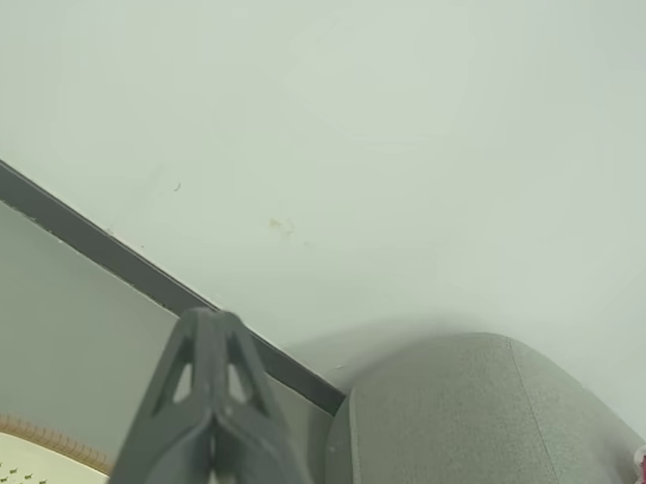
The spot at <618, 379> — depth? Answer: 88.0 cm
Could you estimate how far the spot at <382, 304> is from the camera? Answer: 80.3 cm
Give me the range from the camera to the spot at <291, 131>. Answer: 65.7 cm
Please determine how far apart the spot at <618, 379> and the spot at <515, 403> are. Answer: 29.2 cm
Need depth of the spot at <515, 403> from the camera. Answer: 66.7 cm
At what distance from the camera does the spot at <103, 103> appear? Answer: 62.8 cm
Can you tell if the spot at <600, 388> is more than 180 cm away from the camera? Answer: no
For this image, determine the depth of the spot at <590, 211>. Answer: 72.7 cm
